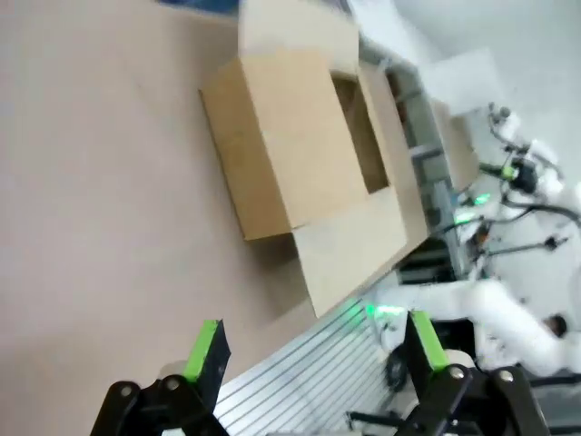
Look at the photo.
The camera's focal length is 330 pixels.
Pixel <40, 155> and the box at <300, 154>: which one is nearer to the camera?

pixel <40, 155>

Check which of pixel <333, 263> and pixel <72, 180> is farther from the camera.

pixel <333, 263>

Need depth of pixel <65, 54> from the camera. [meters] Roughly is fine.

0.31

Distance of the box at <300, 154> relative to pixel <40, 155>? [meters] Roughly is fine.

0.33

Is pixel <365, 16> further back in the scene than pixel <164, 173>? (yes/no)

yes

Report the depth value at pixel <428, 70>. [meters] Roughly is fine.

1.85

